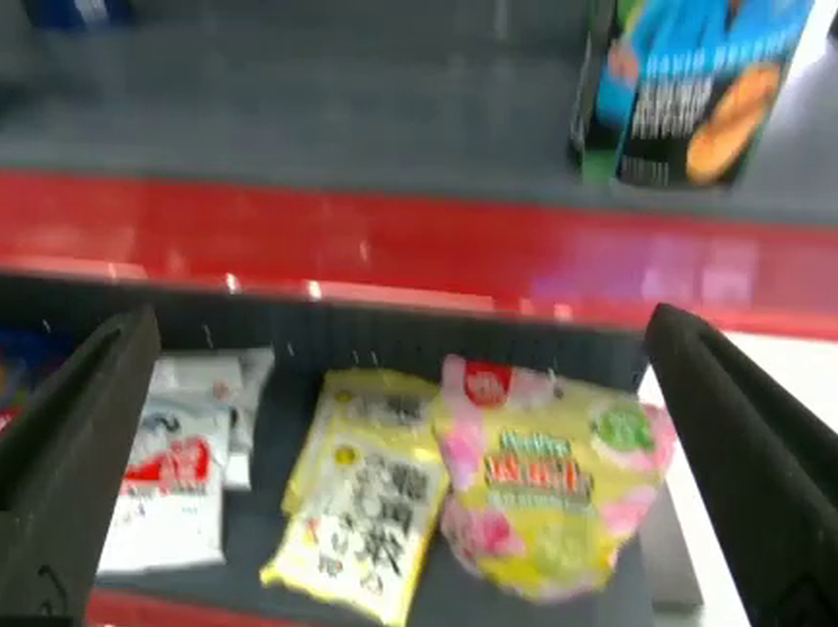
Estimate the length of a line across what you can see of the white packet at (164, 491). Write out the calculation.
Real span ~ 17.2 cm
Edges: (160, 567), (170, 397)
Apparent span = sqrt((170 - 160)**2 + (567 - 397)**2) = 170 px
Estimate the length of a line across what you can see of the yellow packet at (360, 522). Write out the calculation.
Real span ~ 16.2 cm
Edges: (332, 600), (389, 447)
Apparent span = sqrt((389 - 332)**2 + (600 - 447)**2) = 163 px
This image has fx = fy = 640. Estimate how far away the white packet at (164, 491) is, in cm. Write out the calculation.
Distance = focal length * real span / apparent span = 640 * 17.2 / 170 = 64.8 cm
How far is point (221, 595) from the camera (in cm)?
56.9
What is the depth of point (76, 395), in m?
0.100
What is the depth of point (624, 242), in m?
0.224
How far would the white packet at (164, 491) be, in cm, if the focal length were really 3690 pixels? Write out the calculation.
Distance = focal length * real span / apparent span = 3690 * 17.2 / 170 = 373.3 cm
